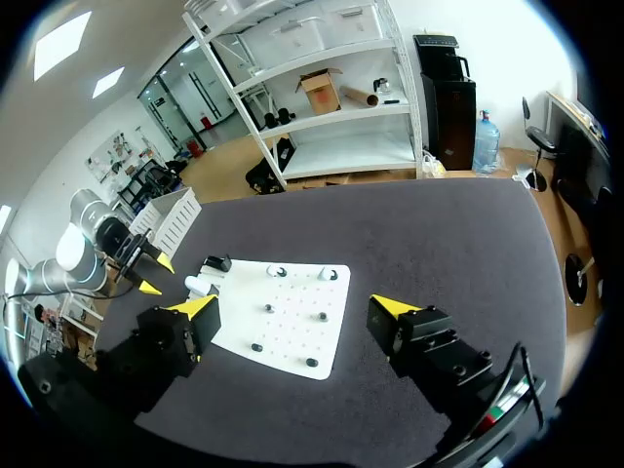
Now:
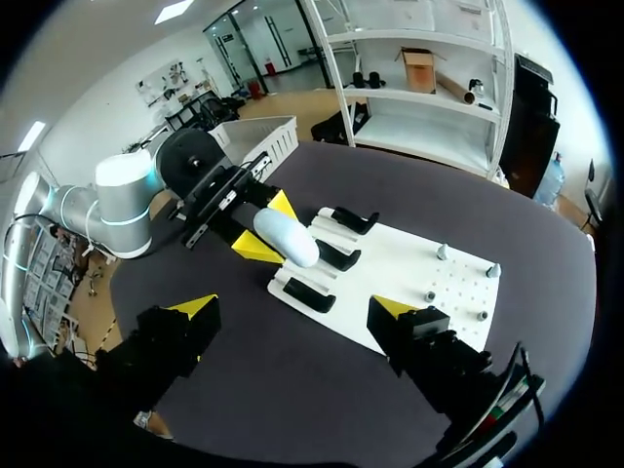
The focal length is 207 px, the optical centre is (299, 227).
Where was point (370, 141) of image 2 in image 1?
[298, 173]
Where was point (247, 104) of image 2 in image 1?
[189, 164]
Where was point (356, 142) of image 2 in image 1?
[285, 178]
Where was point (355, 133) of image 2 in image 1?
[282, 170]
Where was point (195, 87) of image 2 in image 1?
[139, 156]
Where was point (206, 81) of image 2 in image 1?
[147, 149]
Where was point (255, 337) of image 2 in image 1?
hidden
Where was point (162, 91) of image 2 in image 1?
[110, 165]
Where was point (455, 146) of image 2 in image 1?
[378, 150]
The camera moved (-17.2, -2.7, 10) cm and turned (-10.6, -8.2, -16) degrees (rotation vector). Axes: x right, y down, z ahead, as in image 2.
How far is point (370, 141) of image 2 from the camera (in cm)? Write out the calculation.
Same point in image 1: (298, 173)
Lens distortion: too large to triangulate
Depth by eye ≈ 141.9 cm
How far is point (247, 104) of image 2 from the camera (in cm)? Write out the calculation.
Same point in image 1: (189, 164)
Lens distortion: too large to triangulate
Depth by eye ≈ 378.6 cm
